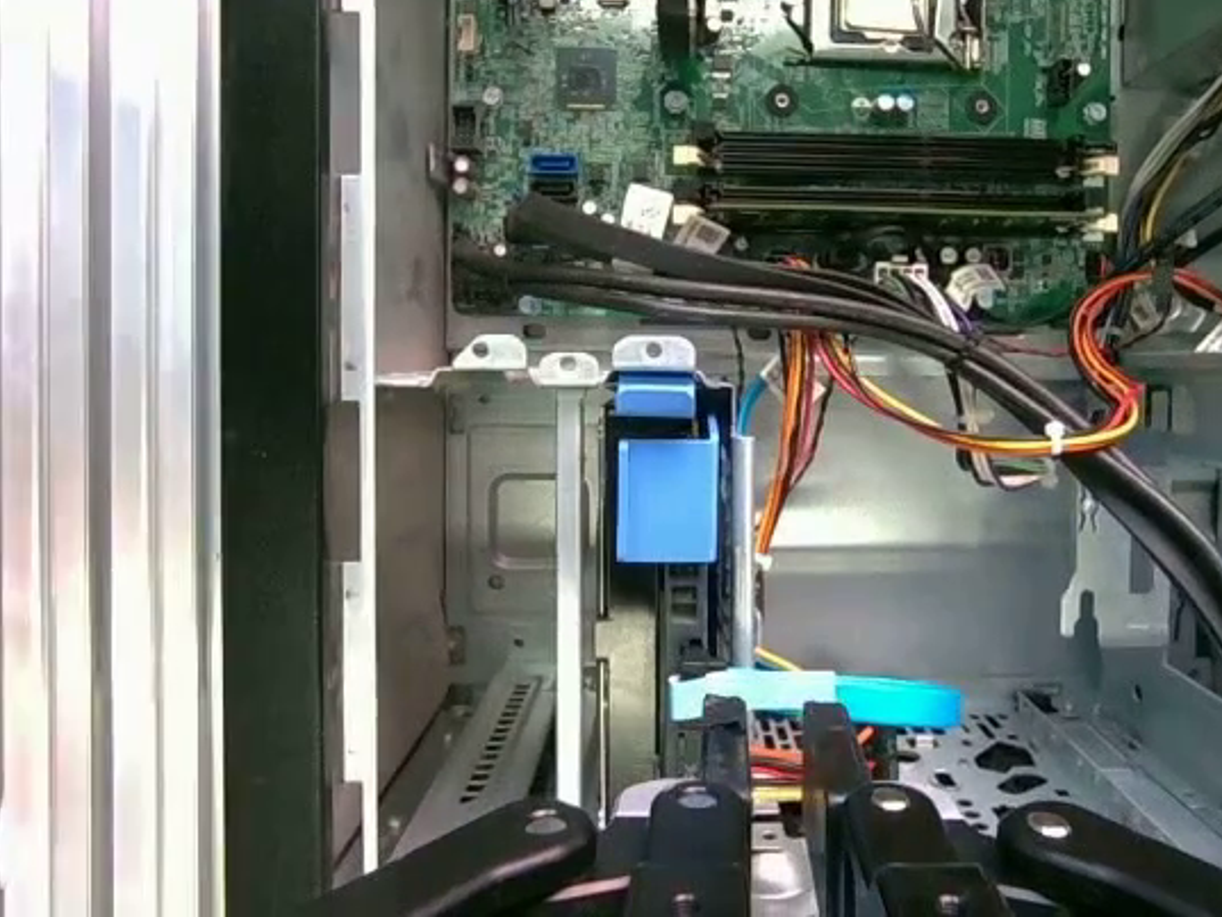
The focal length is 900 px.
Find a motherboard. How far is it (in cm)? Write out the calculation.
Position in the image: (765, 42)
Endpoints: (451, 73), (1109, 73)
Span in pixels = 1109 − 451 = 658 px
Physical span ≈ 24.5 cm
Depth = focal length × physical span ÷ span in pixels = 900 × 24.5 ÷ 658 = 33.5 cm
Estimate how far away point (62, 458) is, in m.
0.33
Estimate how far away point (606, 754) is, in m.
0.20
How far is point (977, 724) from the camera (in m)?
0.34
